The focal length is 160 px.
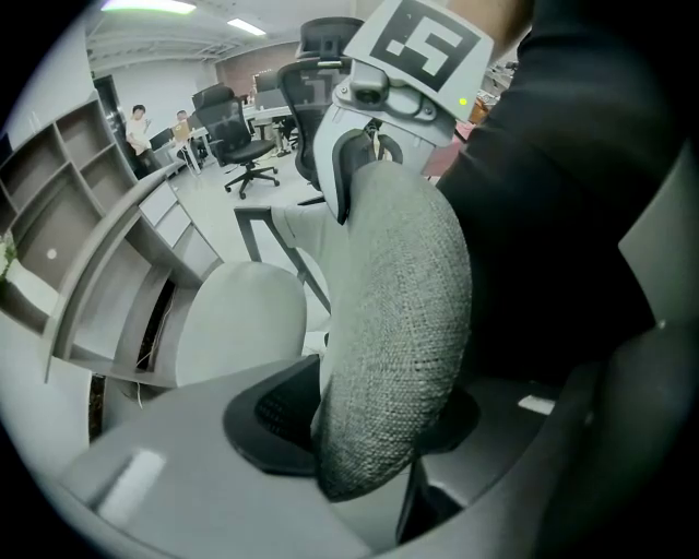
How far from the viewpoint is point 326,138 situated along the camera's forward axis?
11.7 centimetres

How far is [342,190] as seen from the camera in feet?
0.489

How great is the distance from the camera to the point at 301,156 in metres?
0.871

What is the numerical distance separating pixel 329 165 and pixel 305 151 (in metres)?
1.003

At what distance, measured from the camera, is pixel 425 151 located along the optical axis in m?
0.116

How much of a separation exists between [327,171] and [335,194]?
2.3cm

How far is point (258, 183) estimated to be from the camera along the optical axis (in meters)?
1.735

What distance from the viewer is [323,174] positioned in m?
0.141

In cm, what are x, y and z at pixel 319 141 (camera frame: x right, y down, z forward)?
(-2.7, -12.1, 12.0)

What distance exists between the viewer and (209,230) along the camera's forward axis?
1.266 metres

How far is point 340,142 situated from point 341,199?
5.3 cm

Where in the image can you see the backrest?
(392, 326)

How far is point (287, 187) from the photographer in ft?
5.489

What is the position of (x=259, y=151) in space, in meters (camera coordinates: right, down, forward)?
(-0.924, -1.299, 1.318)
